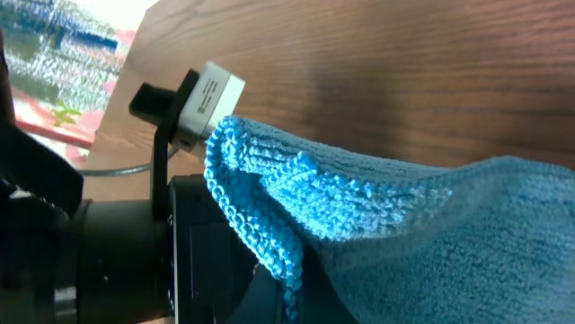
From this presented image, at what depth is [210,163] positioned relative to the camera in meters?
0.083

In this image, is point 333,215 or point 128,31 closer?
point 333,215

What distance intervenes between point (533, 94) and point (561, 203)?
0.062m

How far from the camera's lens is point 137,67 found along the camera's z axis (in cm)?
61.2

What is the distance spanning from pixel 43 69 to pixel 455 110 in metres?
0.978

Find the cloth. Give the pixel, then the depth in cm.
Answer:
(377,216), 8.5 cm

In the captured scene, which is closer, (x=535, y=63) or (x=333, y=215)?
(x=333, y=215)

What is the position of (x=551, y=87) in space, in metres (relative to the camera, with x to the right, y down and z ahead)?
(0.129, -0.035, 0.139)

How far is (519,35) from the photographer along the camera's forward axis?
0.155 m

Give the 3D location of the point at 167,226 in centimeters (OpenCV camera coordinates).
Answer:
(-5.0, 2.8, 12.3)

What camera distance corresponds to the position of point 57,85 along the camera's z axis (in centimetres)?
79.2

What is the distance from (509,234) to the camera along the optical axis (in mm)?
110

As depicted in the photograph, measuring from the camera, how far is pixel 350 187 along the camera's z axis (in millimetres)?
81

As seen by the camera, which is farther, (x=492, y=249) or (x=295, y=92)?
(x=295, y=92)

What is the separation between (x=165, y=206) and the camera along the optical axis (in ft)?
0.432

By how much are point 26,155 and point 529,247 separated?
0.187 metres

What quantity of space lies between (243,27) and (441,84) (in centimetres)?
26.2

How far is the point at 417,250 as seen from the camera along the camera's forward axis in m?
0.107
